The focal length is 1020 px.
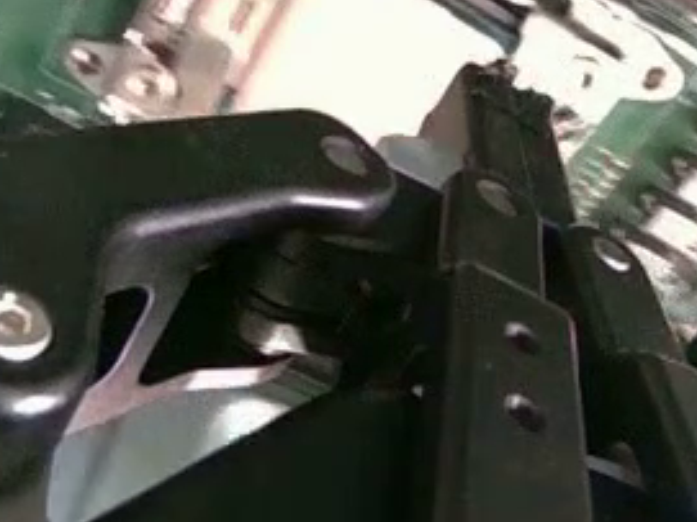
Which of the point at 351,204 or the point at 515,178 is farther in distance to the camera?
the point at 515,178

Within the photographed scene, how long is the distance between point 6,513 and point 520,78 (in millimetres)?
134

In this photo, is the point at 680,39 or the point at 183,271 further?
the point at 680,39

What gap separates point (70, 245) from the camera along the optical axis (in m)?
0.08

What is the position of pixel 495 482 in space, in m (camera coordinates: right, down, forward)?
(0.011, 0.016, 0.074)

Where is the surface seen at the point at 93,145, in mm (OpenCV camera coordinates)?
(-24, -11, 96)

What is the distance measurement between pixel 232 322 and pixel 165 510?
0.137 ft

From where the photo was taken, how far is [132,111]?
203mm

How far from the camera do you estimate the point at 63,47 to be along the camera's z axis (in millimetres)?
201

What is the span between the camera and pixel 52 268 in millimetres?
81

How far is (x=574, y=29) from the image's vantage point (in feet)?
0.59

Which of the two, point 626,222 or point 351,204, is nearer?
point 351,204

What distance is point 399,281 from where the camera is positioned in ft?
0.37

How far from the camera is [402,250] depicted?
0.12m

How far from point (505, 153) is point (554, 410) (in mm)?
60

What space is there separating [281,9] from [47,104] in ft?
0.19

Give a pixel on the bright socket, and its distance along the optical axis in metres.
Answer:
[361,34], 0.182 metres

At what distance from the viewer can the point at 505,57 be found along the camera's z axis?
186mm
